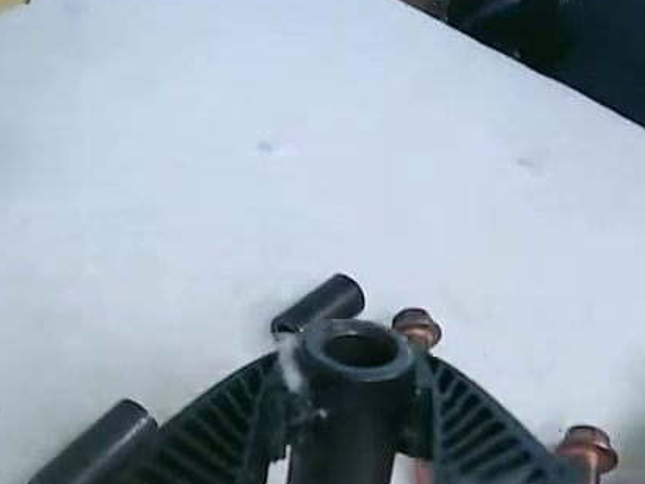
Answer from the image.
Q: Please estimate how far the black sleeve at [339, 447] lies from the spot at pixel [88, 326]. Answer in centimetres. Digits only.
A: 18.7
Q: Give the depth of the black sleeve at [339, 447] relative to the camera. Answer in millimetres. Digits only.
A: 121
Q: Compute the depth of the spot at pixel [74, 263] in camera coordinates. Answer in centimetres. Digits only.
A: 30.5
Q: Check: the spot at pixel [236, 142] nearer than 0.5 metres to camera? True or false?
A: True
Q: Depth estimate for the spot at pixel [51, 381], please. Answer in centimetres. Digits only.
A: 26.3
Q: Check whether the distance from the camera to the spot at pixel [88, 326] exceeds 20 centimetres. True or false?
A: True
